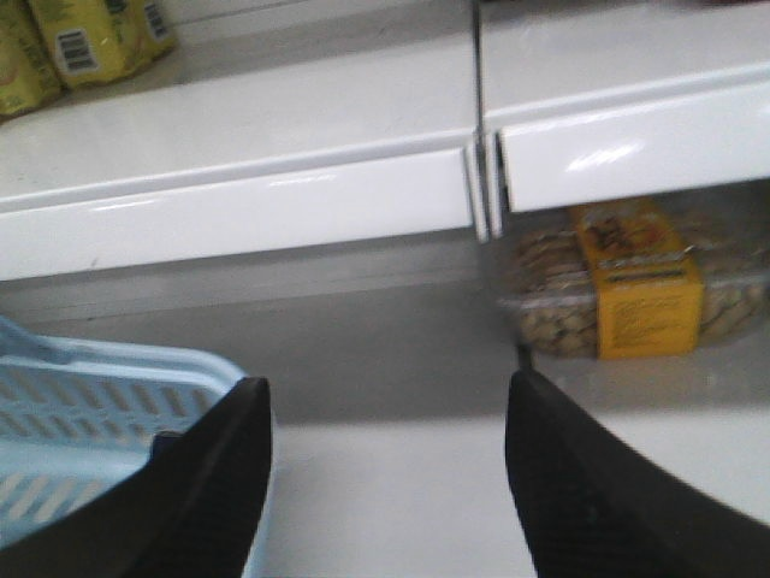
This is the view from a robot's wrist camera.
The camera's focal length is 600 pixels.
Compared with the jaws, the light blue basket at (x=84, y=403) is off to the left.
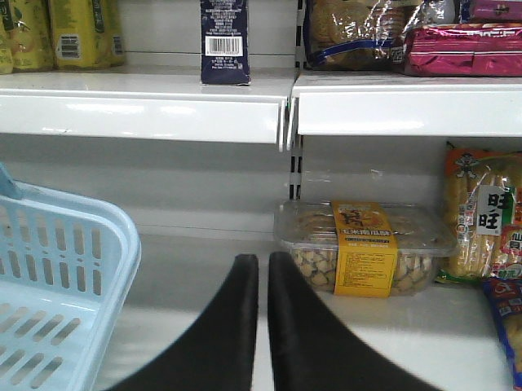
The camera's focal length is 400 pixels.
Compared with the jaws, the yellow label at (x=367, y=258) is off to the right.
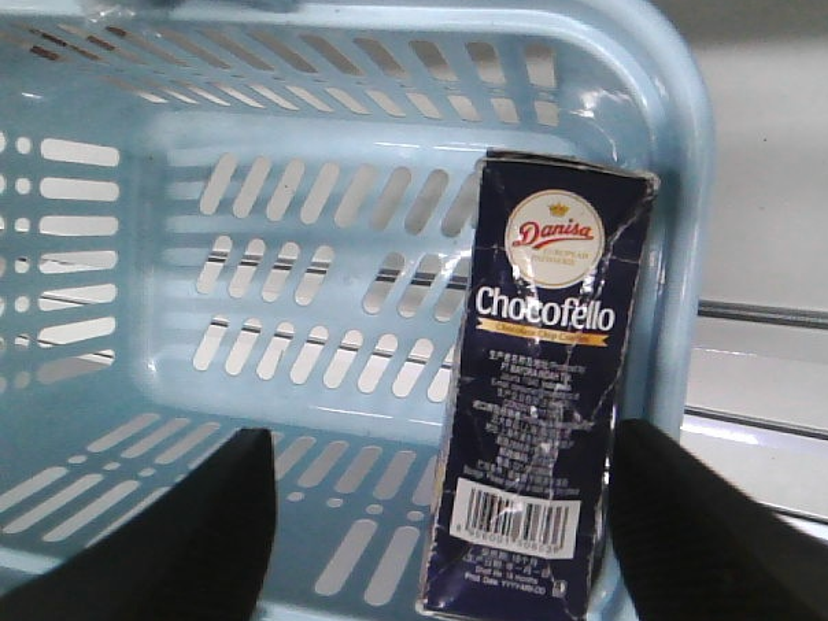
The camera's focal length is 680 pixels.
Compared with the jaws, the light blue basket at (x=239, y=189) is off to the left.
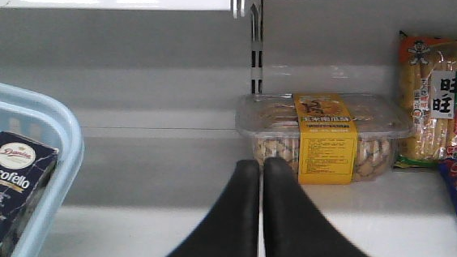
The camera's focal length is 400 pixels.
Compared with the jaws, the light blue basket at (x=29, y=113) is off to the left.
